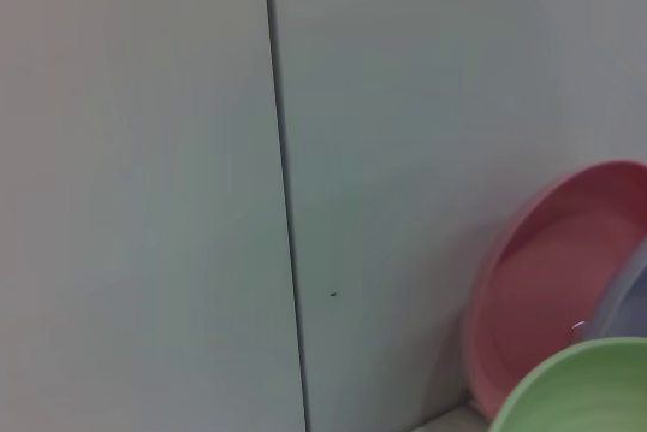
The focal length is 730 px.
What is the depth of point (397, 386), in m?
0.50
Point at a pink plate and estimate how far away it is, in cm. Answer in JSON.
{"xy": [539, 288], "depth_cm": 47.7}
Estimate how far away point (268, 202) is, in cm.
38.7
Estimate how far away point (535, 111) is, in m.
0.47
